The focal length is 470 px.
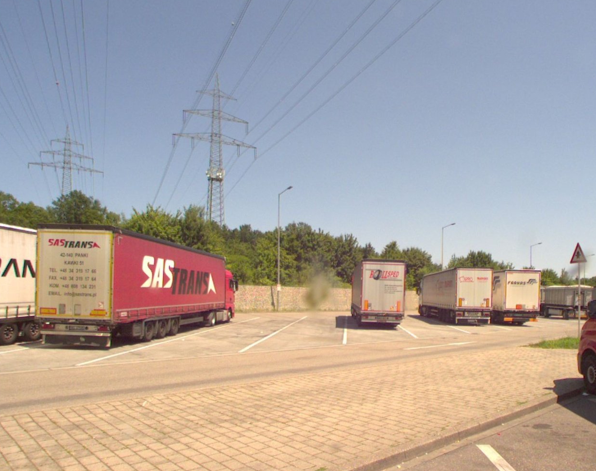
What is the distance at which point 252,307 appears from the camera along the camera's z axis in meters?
46.7

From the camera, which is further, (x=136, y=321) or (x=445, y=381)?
(x=136, y=321)

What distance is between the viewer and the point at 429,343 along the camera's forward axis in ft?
58.4

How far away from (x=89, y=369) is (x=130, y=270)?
566 centimetres

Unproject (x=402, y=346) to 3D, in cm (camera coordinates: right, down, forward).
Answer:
(392, 406, 1666)

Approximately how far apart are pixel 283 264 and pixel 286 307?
606 cm

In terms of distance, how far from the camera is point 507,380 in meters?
8.04

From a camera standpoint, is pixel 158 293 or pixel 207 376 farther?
pixel 158 293

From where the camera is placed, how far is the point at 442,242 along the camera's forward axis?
6748cm

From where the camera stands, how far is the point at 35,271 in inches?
716

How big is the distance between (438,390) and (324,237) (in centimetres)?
5310

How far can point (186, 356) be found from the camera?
14416 mm

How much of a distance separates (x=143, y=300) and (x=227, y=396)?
11.7 m

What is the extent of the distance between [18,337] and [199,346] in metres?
6.62

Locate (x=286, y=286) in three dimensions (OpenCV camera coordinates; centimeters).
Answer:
(-110, 571, 5182)

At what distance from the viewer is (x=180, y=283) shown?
21.5 meters

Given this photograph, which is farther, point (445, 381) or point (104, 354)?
point (104, 354)

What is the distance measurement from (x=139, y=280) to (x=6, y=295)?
4197mm

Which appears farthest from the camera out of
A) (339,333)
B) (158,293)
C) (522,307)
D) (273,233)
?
(273,233)

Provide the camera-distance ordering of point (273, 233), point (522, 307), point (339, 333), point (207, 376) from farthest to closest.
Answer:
point (273, 233) → point (522, 307) → point (339, 333) → point (207, 376)

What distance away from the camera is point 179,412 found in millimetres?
5973

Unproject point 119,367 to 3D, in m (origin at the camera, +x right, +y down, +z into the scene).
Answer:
(-4.48, 3.33, 11.90)

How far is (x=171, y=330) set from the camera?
20.5 meters
